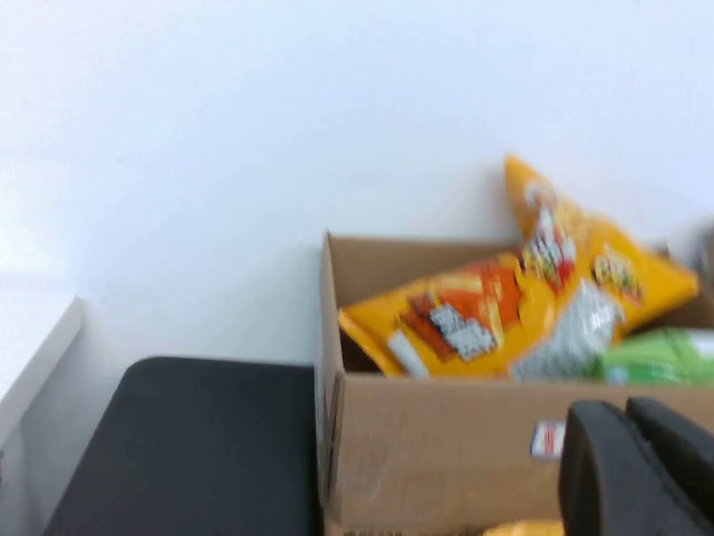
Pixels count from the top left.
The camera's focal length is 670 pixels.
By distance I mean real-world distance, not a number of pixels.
- Can you estimate how far pixel [688, 173] is from pixel [469, 481]?
- Straight line: 31.8 centimeters.
- Can you estimate how far the chip bag at pixel [526, 303] is from the box at pixel [445, 448]?
- Straight line: 14.3 centimeters.
- Can you estimate how far pixel [384, 441] is from pixel [359, 147]?
- Straight line: 24.3 centimeters.
- Can you estimate how far pixel [420, 245] is from pixel [276, 476]?
- Straight line: 22.3 centimeters.
